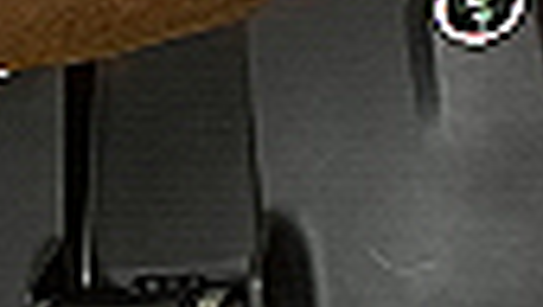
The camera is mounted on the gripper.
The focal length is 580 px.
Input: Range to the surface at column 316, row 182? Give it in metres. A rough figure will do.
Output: 0.45 m.
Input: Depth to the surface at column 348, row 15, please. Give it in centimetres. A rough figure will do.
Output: 47 cm.
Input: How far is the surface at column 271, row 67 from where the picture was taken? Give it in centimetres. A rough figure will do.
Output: 48 cm.
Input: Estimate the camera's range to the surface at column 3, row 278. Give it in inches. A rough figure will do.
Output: 21 in.
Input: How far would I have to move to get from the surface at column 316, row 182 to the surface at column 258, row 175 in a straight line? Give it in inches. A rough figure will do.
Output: 2 in.
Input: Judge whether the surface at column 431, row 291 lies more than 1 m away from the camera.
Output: No.
